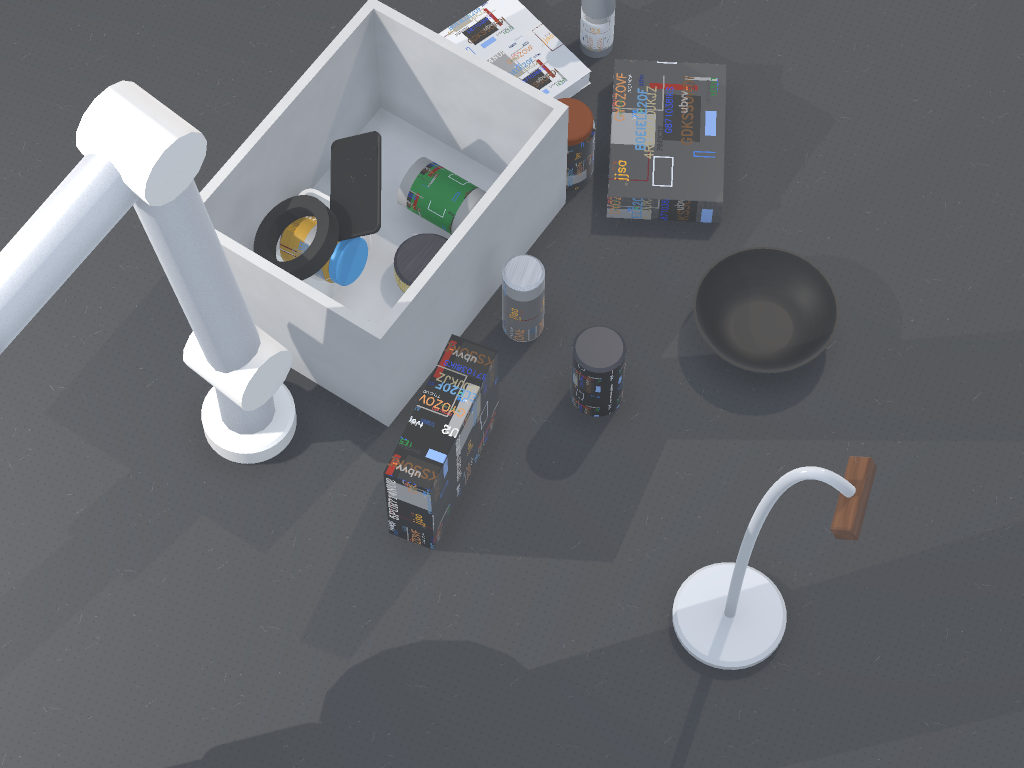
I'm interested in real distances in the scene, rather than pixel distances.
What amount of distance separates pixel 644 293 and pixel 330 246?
422 mm

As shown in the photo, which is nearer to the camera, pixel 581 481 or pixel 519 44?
pixel 581 481

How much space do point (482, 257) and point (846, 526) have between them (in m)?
0.695

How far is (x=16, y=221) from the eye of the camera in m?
3.336

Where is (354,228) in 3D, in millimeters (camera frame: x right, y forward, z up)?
(-195, 3160, 192)

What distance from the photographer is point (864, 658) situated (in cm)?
304.0

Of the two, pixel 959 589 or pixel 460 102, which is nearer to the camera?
pixel 959 589

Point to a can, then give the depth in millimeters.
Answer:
[523, 297], 3147 millimeters

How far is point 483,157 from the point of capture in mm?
3357

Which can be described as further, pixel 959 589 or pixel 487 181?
pixel 487 181

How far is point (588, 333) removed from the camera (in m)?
3.114

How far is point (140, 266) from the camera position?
3.303m

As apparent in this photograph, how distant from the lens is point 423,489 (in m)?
2.969

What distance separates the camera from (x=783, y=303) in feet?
10.728

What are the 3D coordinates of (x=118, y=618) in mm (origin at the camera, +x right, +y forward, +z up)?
(-472, 3066, -281)

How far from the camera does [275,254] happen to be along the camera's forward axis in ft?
10.469

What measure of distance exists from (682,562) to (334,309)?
52.2 centimetres

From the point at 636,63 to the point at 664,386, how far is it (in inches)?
18.27
